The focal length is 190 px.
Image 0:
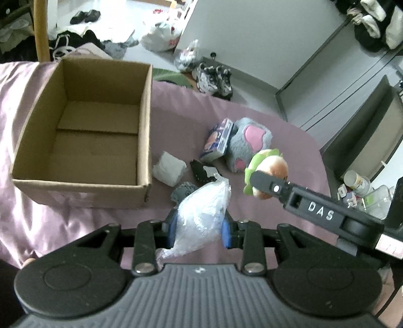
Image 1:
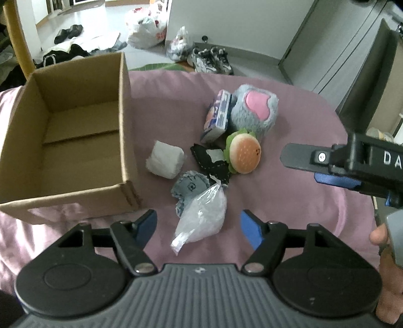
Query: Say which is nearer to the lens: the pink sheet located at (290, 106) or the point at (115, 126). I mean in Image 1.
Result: point at (115, 126)
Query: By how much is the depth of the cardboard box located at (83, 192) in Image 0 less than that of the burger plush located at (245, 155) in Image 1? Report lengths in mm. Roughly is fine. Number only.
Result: 86
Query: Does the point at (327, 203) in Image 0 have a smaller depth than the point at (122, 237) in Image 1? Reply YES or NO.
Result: NO
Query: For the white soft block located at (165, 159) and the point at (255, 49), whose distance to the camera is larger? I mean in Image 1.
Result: point at (255, 49)
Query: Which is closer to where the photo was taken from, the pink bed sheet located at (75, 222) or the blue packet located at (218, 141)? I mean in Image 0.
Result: pink bed sheet
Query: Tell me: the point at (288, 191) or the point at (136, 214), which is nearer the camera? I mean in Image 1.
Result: point at (136, 214)
